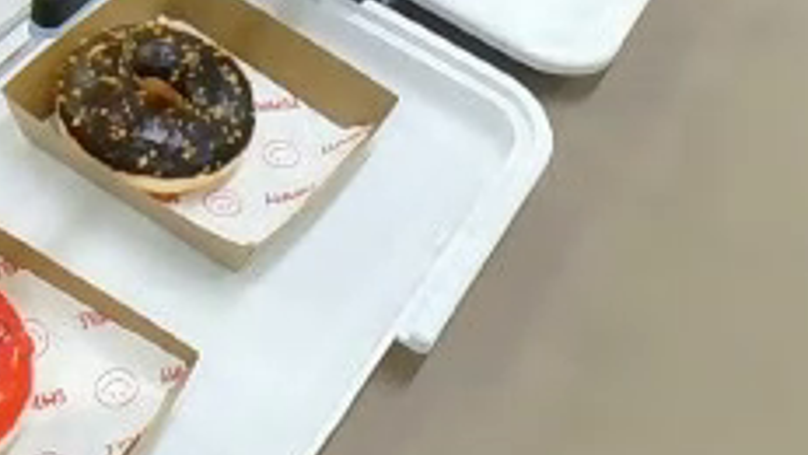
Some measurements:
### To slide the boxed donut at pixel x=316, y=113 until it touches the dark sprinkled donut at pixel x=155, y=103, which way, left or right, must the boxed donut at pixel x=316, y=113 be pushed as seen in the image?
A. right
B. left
B

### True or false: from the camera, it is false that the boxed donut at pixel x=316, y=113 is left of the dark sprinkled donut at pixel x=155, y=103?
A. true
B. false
A

